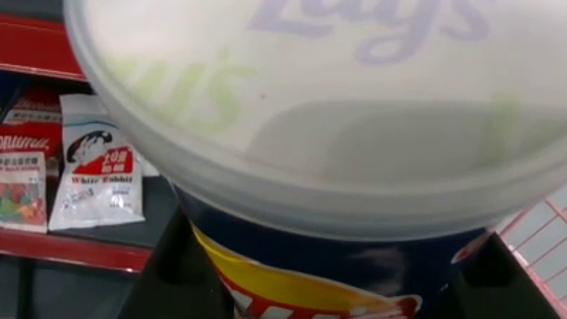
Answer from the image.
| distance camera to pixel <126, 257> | 68.8 cm |
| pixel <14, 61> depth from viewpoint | 34.4 cm |
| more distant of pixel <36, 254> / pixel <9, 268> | pixel <9, 268> |
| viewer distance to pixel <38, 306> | 102.0 cm |
